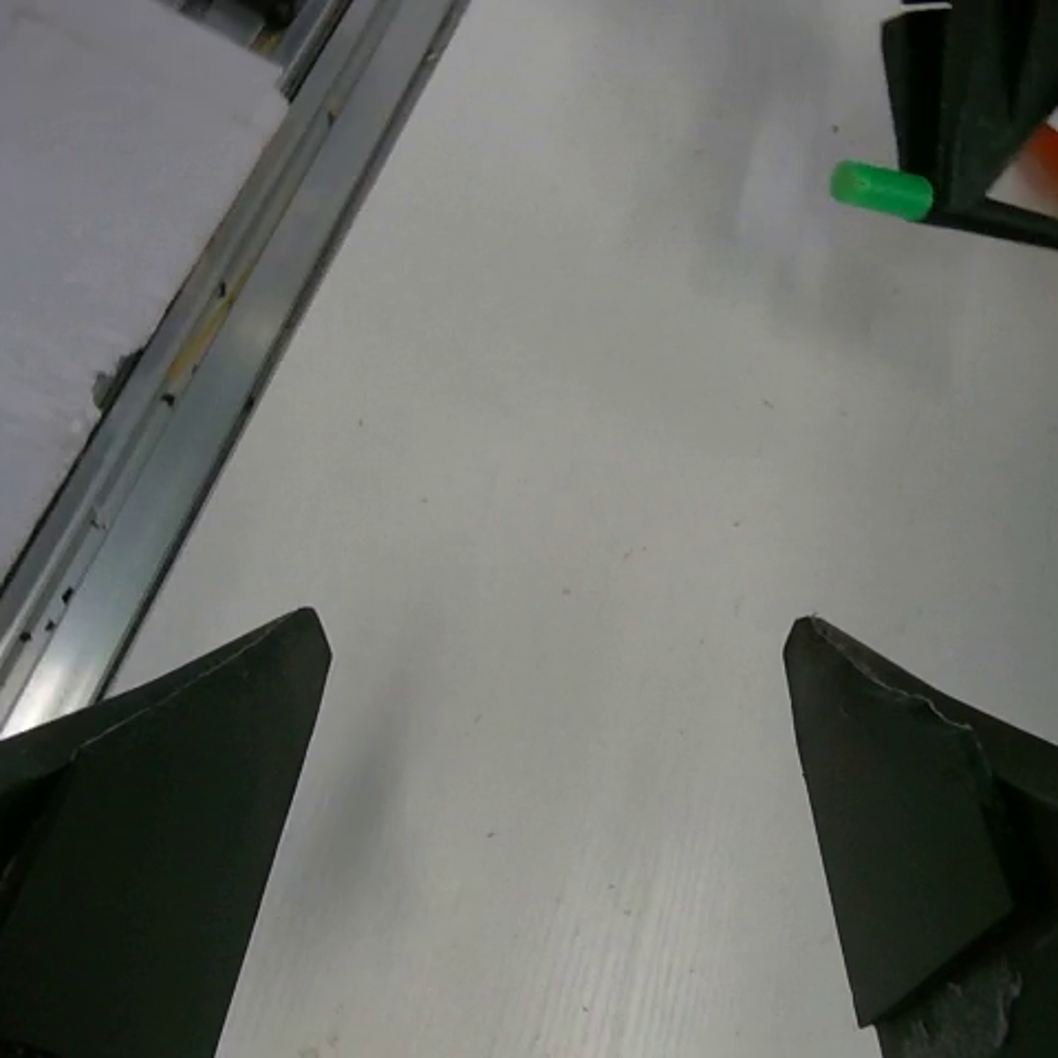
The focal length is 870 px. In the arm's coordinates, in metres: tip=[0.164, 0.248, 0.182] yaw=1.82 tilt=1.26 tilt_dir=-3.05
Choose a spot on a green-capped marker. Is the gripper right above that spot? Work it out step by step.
Green-capped marker: at (865, 186)
Where the gripper would land: (355, 736)
Error right in the picture ≈ 0.146 m
Error up in the picture ≈ 0.198 m
Picture right, in the arm's axes = (cos(yaw), sin(yaw)) = (cos(1.82), sin(1.82)) = (-0.247, 0.969)
Picture up, in the arm's axes = (-sin(yaw), cos(yaw)) = (-0.969, -0.247)
Move = error right × picture right + error up × picture up = 0.146 × (-0.247, 0.969) + 0.198 × (-0.969, -0.247) = (-0.228, 0.093) m
New position = tip + move = (0.164, 0.248) + (-0.228, 0.093) = (-0.064, 0.341) m
Distance to move = √((-0.228)² + 0.093²) = 0.246 m
Lined up (within 0.02 m)? 0.246 ≥ 0.02, so no
